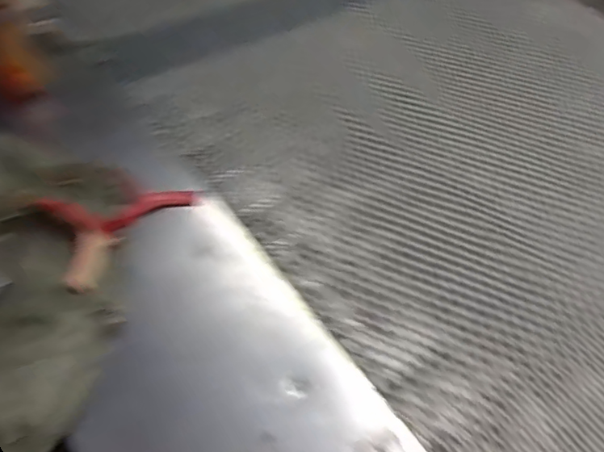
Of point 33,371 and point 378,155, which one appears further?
point 378,155

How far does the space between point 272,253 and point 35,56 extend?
49.6 centimetres

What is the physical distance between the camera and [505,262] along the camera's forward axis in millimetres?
653

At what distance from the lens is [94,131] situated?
30.45 inches

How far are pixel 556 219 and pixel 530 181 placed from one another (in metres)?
0.07

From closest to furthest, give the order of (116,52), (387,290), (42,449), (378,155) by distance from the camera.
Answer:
(42,449) → (387,290) → (378,155) → (116,52)

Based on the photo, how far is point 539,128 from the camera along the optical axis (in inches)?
31.78

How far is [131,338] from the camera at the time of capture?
534 mm

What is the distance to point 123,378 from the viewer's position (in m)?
0.51

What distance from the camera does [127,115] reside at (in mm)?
773

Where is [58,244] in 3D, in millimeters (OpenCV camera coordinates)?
(-255, 19, 599)

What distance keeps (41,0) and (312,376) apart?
0.77 metres

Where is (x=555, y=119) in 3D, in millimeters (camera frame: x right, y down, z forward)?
(355, -149, 803)

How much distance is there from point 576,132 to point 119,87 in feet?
2.09

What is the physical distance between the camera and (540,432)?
0.53 meters

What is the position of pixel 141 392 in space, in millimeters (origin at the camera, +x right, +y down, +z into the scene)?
(-142, 147, 506)

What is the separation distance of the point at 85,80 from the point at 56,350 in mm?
453

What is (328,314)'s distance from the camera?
0.60m

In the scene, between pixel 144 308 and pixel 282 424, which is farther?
pixel 144 308

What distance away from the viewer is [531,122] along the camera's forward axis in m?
0.81

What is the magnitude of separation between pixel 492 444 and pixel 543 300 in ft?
0.58

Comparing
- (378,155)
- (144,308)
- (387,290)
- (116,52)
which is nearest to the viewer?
(144,308)

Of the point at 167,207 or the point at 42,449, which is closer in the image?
the point at 42,449
